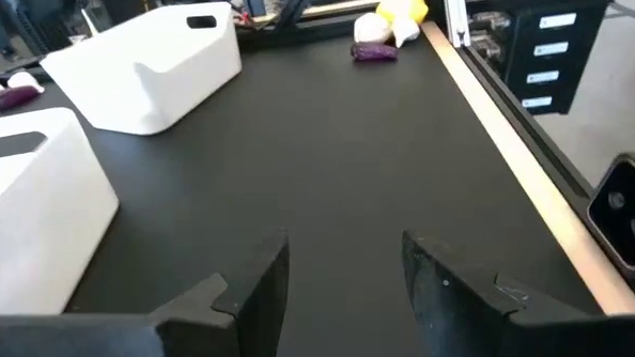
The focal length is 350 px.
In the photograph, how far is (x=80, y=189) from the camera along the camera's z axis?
0.788 ft

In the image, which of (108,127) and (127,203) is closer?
(127,203)

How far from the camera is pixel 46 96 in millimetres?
523

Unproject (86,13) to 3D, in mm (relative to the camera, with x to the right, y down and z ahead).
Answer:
(-672, -479, 996)

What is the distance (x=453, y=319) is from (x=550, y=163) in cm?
22.3

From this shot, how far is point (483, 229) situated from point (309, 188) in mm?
123

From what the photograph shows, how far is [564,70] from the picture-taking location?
1.741ft

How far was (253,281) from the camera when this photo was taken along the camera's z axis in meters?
0.070

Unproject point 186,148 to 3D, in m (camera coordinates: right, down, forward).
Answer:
(-0.130, -0.030, 0.342)

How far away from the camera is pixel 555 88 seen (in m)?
0.549

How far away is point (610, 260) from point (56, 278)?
0.318 meters

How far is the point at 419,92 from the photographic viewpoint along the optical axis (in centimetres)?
35.2

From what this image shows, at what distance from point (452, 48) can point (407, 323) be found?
1.184 ft

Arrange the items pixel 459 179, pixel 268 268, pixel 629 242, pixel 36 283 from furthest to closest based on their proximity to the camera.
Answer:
pixel 459 179, pixel 36 283, pixel 629 242, pixel 268 268

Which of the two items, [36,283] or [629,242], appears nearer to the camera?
[629,242]

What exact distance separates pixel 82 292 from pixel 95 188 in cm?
7.7

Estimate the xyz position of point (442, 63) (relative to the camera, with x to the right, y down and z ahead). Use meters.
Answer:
(0.141, -0.130, 0.394)

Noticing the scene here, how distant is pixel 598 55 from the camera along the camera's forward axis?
2.044m

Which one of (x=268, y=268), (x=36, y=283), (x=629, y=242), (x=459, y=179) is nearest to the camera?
(x=268, y=268)

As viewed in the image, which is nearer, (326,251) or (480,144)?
(326,251)

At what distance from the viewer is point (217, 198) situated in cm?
27.6

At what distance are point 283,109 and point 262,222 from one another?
163 millimetres

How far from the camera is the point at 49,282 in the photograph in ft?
0.671
